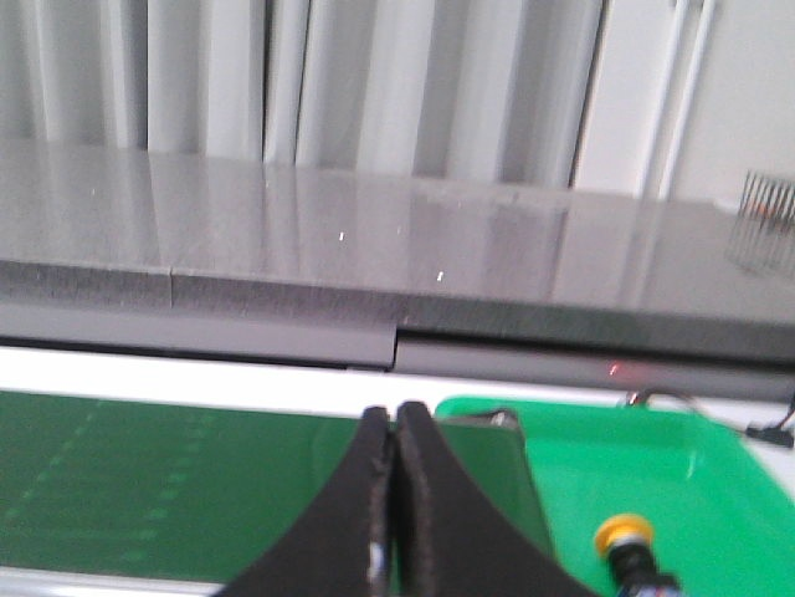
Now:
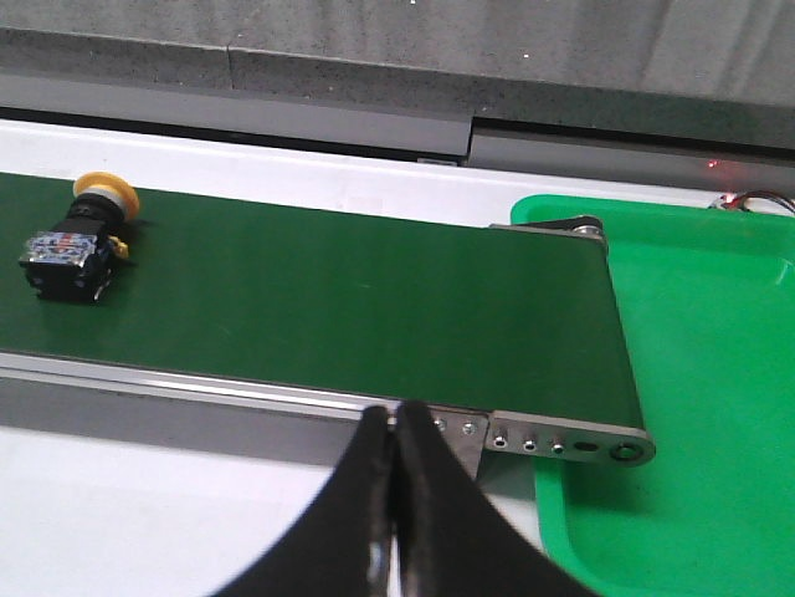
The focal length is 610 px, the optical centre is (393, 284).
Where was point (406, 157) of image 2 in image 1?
[337, 365]
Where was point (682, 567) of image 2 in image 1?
out of view
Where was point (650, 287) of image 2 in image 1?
[573, 481]
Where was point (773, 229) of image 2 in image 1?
[675, 422]
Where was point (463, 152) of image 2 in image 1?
[390, 360]
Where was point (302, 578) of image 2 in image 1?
on the gripper
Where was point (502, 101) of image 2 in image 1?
[422, 313]
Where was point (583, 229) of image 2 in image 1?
[500, 420]
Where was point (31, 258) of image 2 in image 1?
out of view
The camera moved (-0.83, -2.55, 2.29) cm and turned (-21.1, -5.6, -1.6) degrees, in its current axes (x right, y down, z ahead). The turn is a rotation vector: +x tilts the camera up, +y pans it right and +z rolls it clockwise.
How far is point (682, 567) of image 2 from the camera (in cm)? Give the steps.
Same point in image 1: out of view, so can't triangulate
Estimated depth: about 31.9 cm
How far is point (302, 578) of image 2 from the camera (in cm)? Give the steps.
Same point in image 1: it moves with the camera, so can't triangulate
Estimated depth: about 6.3 cm
